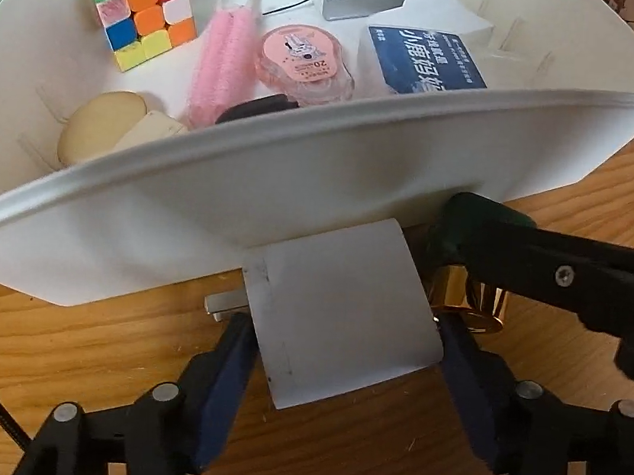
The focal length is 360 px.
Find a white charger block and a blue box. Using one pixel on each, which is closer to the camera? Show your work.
White charger block: at (343, 321), depth ≈ 10.9 cm
Blue box: at (422, 59), depth ≈ 16.0 cm
Comparison: 10.9 < 16.0
Answer: white charger block
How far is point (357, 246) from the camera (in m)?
0.120
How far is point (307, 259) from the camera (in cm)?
11.6
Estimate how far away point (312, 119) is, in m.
0.068
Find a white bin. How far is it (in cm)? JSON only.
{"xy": [285, 138], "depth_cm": 6.9}
